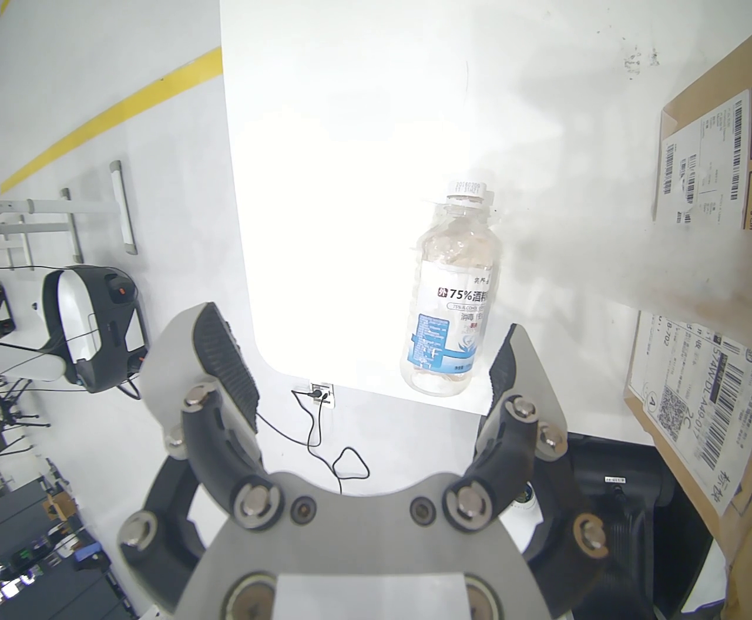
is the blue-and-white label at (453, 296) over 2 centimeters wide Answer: Yes.
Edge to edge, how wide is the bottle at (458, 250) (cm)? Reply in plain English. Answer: The breadth of the bottle at (458, 250) is about 5.8 centimeters.
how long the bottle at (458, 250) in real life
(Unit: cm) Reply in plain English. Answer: The longest measurement of the bottle at (458, 250) is around 17.8 centimeters.
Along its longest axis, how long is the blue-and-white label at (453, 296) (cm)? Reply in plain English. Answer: Physically, the blue-and-white label at (453, 296) is about 8.7 centimeters in length.
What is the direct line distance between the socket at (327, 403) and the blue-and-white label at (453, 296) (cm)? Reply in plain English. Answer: The distance of the socket at (327, 403) from the blue-and-white label at (453, 296) is about 103.5 centimeters.
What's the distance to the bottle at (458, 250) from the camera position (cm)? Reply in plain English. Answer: From the lens, the bottle at (458, 250) is about 21.2 centimeters away.
